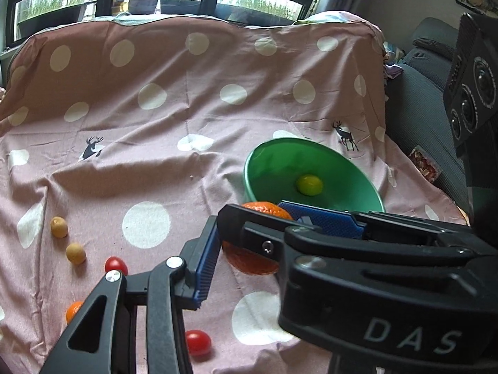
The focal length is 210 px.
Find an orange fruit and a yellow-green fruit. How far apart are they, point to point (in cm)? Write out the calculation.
Orange fruit: at (250, 263), depth ≈ 9.7 cm
Yellow-green fruit: at (309, 184), depth ≈ 33.7 cm
Gap across the image ≈ 8.3 cm
Depth gap = 33.7 − 9.7 = 24.0 cm
Straight-line distance = √(gap across the image² + depth gap²) = √(8.3² + 24.0²) = 25.4 cm
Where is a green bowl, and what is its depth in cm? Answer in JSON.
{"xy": [275, 164], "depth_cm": 34.2}
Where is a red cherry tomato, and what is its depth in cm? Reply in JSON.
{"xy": [114, 263], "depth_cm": 17.0}
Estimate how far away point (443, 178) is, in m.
0.500
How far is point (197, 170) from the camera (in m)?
0.305
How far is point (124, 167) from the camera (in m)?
0.257
